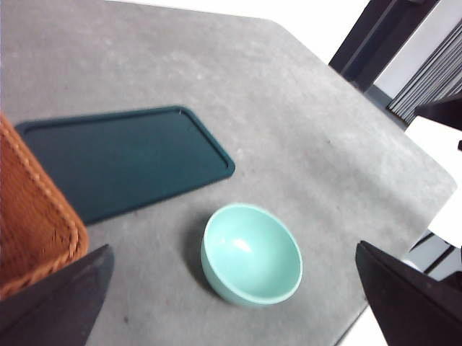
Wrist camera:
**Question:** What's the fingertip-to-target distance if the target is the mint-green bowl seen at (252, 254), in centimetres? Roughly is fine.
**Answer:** Approx. 30 cm

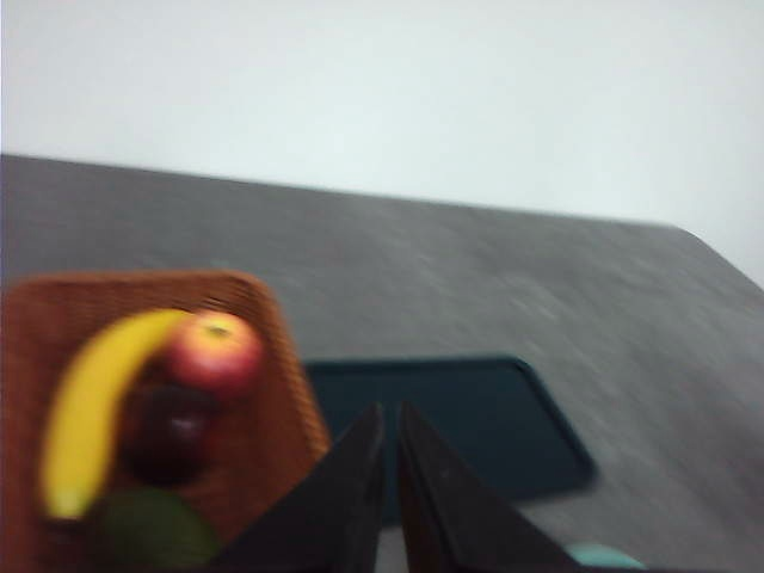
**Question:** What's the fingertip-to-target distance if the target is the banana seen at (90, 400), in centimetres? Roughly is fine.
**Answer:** Approx. 30 cm

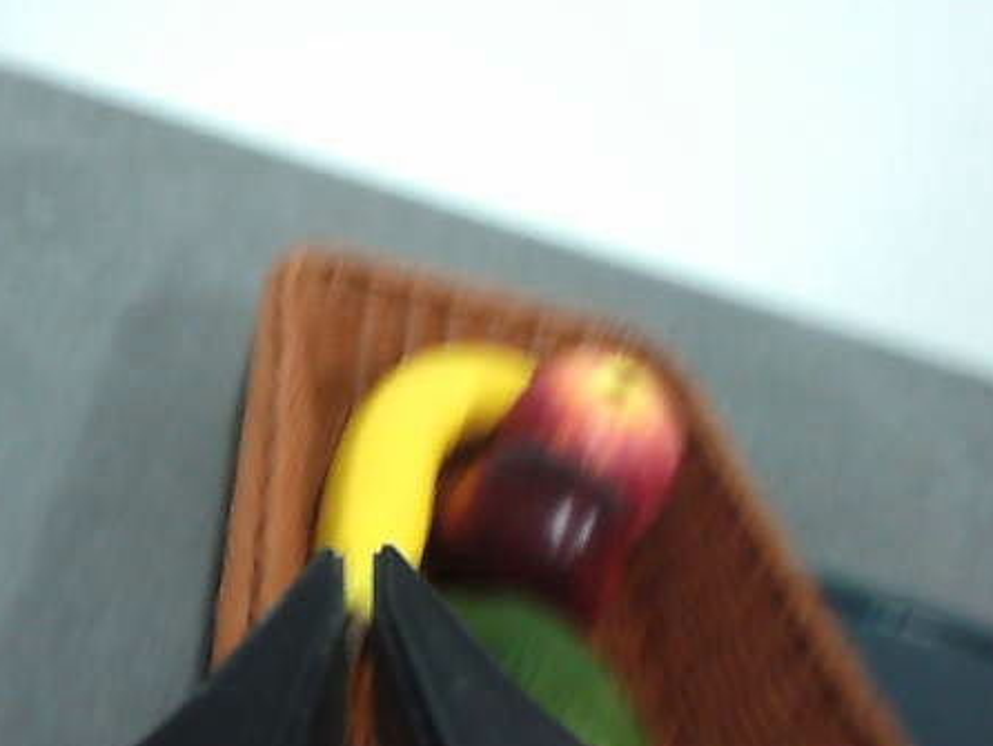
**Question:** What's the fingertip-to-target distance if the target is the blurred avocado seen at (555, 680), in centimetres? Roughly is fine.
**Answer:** Approx. 16 cm

